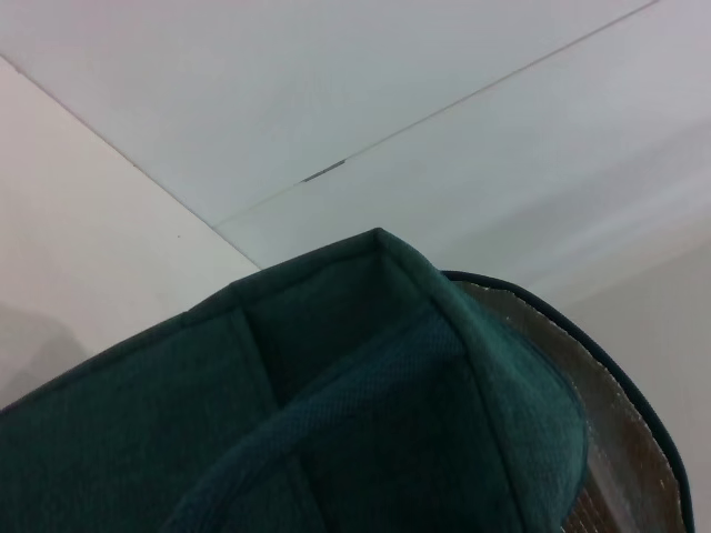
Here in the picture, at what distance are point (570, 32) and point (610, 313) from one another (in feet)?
3.616

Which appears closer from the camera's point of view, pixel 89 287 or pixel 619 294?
pixel 89 287

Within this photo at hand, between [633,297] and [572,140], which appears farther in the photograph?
[633,297]

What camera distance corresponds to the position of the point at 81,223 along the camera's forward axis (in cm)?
40.7

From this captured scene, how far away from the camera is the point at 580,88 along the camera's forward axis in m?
0.663

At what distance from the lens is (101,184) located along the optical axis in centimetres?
45.8

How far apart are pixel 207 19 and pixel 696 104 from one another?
24.24 inches

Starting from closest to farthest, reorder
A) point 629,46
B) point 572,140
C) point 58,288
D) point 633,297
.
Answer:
point 58,288
point 629,46
point 572,140
point 633,297

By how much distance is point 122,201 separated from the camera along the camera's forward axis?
481 mm

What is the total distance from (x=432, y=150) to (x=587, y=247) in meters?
0.593

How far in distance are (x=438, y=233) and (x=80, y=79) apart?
0.521 meters

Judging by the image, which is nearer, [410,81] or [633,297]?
[410,81]

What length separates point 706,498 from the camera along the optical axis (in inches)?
57.87

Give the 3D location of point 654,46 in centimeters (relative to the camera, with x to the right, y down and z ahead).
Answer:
(28.7, -21.0, 64.1)

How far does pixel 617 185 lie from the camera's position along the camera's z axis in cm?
94.5

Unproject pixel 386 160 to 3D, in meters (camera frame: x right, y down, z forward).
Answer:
(0.036, -0.105, 0.652)

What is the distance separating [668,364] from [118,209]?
1386 mm

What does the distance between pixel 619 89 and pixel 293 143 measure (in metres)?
0.351

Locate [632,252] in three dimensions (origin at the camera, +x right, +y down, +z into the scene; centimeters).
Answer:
(53.9, -3.2, 129.4)

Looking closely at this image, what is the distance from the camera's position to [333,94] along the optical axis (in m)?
0.533

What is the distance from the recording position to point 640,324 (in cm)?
153.8

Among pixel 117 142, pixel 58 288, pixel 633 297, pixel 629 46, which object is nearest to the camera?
pixel 58 288

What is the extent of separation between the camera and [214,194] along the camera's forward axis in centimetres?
60.1
